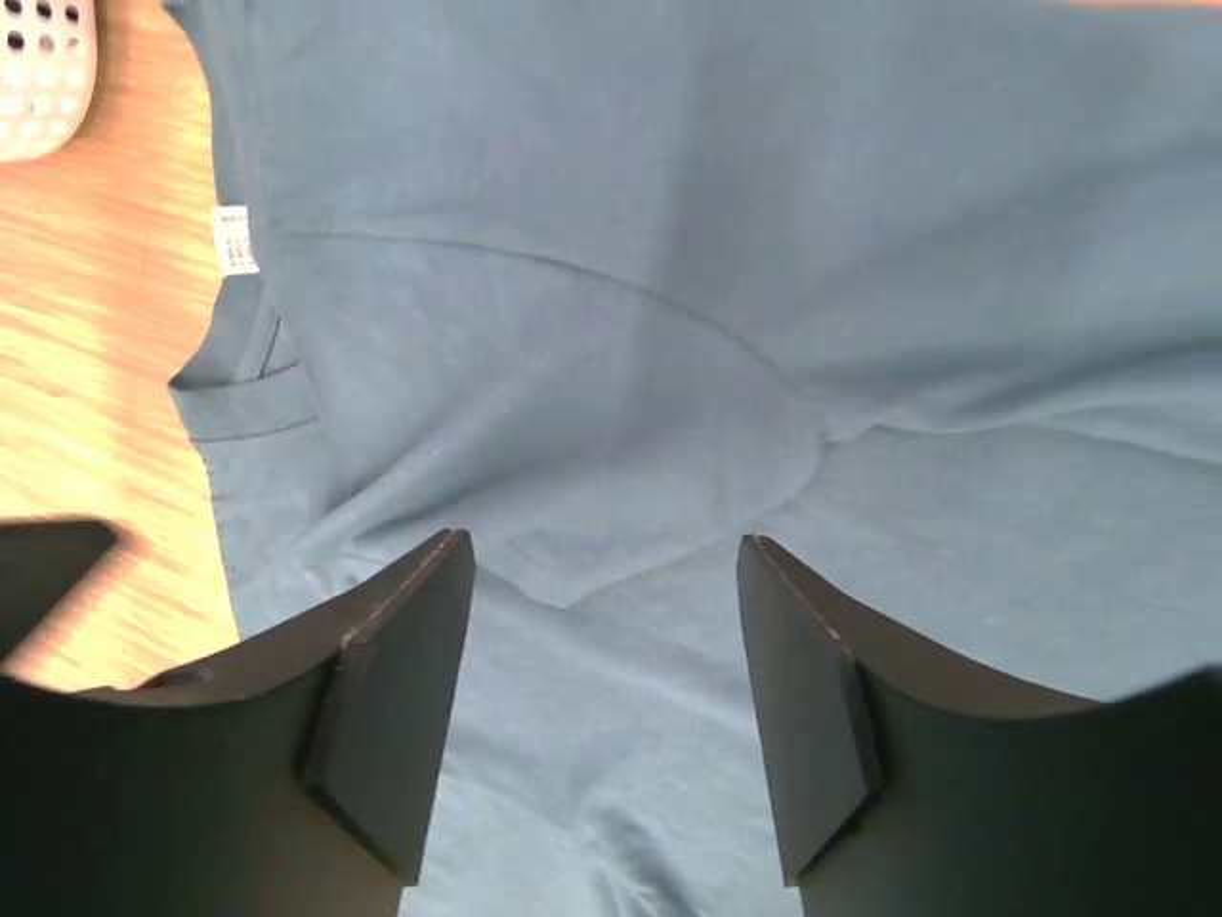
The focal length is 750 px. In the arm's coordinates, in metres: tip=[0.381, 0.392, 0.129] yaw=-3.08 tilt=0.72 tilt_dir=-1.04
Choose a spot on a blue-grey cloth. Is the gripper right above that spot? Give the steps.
Blue-grey cloth: pixel (634, 285)
Spot straight below the gripper: (728, 439)
Gap right in the picture ≈ -0.033 m
Gap up in the picture ≈ 0.049 m
Picture right, in the arm's axes = (cos(yaw), sin(yaw)) = (cos(-3.08), sin(-3.08)) = (-0.998, -0.062)
Picture up, in the arm's axes = (-sin(yaw), cos(yaw)) = (0.062, -0.998)
Move = gap right · picture right + gap up · picture up = -0.033 · (-0.998, -0.062) + 0.049 · (0.062, -0.998) = (0.036, -0.047) m
New position = tip + move = (0.381, 0.392) + (0.036, -0.047) = (0.417, 0.345) m
Length of the move = √(0.036² + (-0.047)²) = 0.059 m
Lined up (within 0.02 m)? 0.059 ≥ 0.02, so no
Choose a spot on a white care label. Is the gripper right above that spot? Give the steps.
White care label: pixel (231, 220)
Spot straight below the gripper: (728, 439)
Gap right in the picture ≈ -0.200 m
Gap up in the picture ≈ 0.073 m
Picture right, in the arm's axes = (cos(yaw), sin(yaw)) = (cos(-3.08), sin(-3.08)) = (-0.998, -0.062)
Picture up, in the arm's axes = (-sin(yaw), cos(yaw)) = (0.062, -0.998)
Move = gap right · picture right + gap up · picture up = -0.200 · (-0.998, -0.062) + 0.073 · (0.062, -0.998) = (0.204, -0.060) m
New position = tip + move = (0.381, 0.392) + (0.204, -0.060) = (0.585, 0.332) m
Length of the move = √(0.204² + (-0.060)²) = 0.213 m
Lined up (within 0.02 m)? 0.213 ≥ 0.02, so no
